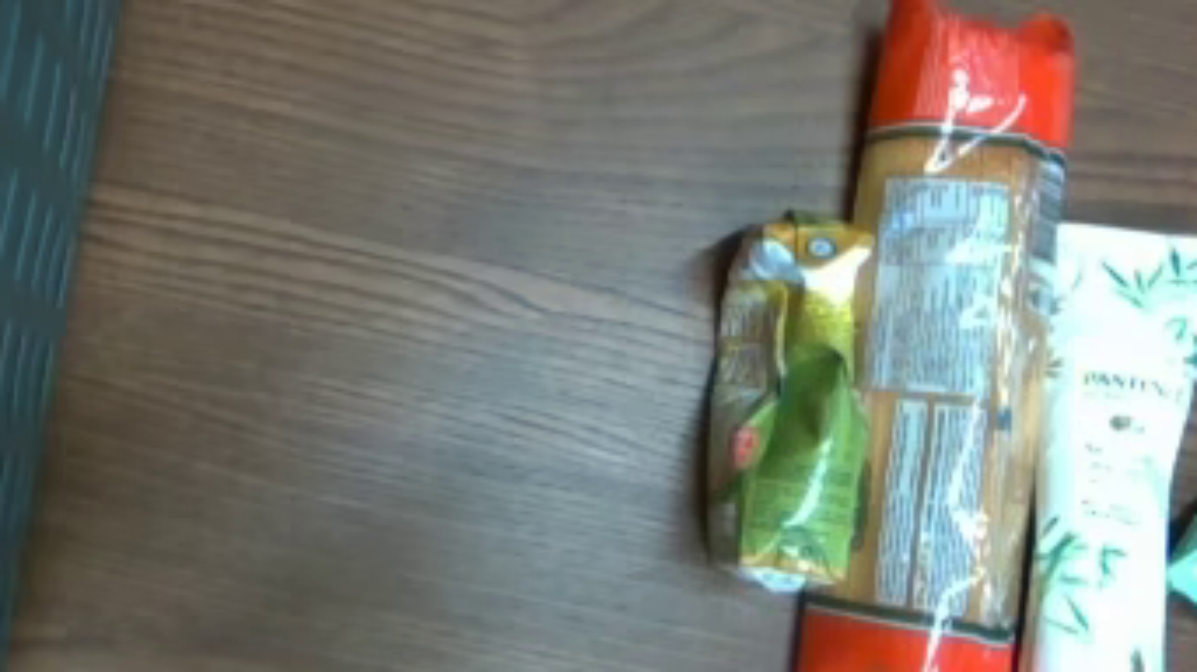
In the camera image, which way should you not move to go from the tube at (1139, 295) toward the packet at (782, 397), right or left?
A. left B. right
B. right
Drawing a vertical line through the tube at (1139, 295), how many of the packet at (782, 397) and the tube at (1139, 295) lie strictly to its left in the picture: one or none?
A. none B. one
B. one
